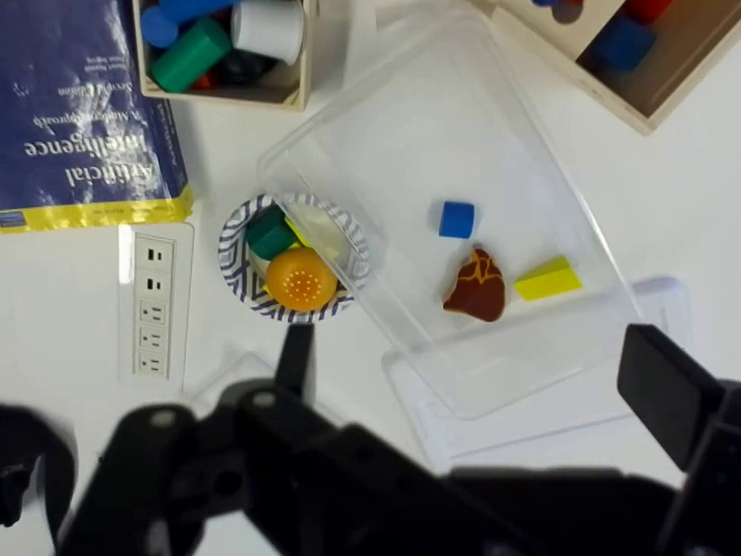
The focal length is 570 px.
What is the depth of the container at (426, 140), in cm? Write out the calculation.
True span: about 23.8 cm
Edge pixels: (341, 280), (556, 162)
Apparent span = sqrt((556 - 341)^2 + (280 - 162)^2) = 245 px
Distance from the camera = focal length * true span / apparent span = 570 * 23.8 / 245 = 55.4 cm
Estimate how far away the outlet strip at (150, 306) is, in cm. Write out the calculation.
True span: about 7.7 cm
Edge pixels: (119, 306), (187, 307)
Apparent span = sqrt((187 - 119)^2 + (307 - 306)^2) = 68 px
Distance from the camera = focal length * true span / apparent span = 570 * 7.7 / 68 = 64.5 cm
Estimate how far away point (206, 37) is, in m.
0.41
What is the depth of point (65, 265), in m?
0.61
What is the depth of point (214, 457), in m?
0.11
